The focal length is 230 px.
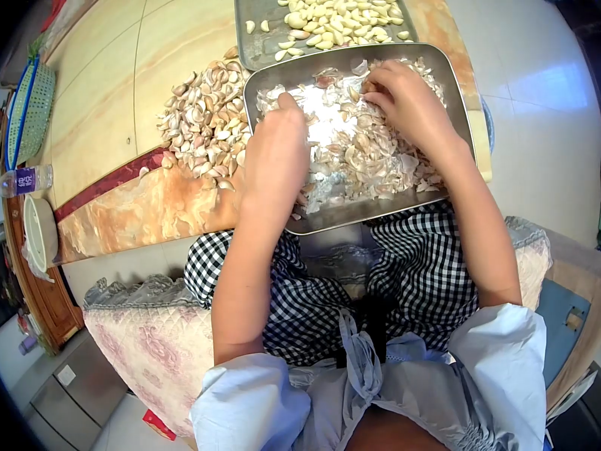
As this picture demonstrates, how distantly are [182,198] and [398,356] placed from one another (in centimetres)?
43.2

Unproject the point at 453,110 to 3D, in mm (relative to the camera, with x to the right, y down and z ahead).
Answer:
(193, -148, 221)

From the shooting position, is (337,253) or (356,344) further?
(337,253)

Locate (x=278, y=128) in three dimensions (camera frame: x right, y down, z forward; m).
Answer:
(-0.020, -0.083, 0.186)

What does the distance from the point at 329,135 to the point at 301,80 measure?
0.263 ft

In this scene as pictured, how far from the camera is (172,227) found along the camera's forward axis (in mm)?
315

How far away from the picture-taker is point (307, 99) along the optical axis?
0.838 feet

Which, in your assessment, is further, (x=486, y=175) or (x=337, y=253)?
(x=337, y=253)

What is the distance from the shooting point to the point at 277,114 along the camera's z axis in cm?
18.5

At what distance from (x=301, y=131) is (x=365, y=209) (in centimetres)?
14.3

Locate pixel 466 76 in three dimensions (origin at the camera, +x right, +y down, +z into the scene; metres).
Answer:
(0.244, -0.226, 0.225)

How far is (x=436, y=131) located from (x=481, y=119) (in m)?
0.173

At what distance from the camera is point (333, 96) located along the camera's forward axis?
9.88 inches

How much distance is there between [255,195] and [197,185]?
156mm

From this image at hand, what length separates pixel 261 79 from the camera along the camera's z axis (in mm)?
225

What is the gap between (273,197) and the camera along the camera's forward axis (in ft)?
0.616

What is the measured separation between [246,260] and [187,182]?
167 mm

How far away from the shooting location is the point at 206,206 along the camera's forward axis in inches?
11.90

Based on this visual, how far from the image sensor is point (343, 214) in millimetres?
294

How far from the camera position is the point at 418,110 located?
0.175m
